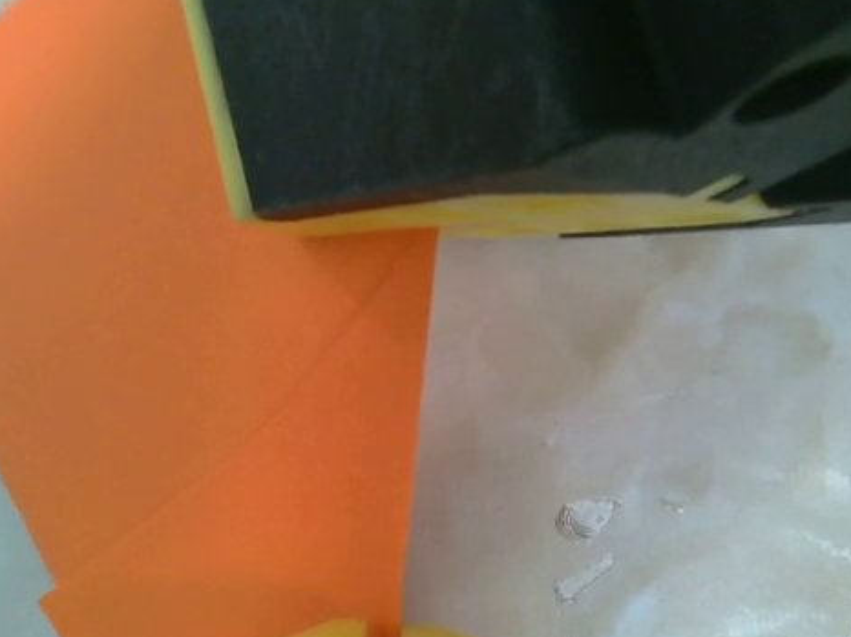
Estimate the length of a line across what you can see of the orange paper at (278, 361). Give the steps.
Physical size: about 8.6 cm
Endpoints: (10, 487), (430, 290)
Size in the image = sqrt((430 - 10)^2 + (487 - 290)^2) = 464 px
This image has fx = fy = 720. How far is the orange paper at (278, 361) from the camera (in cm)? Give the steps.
Distance = focal length * physical size / size in the image = 720 * 8.6 / 464 = 13.3 cm
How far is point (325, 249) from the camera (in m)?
0.130
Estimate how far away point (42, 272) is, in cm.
13.7
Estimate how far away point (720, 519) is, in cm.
11.7
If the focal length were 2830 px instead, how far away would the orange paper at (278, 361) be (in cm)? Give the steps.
Distance = focal length * physical size / size in the image = 2830 * 8.6 / 464 = 52.5 cm
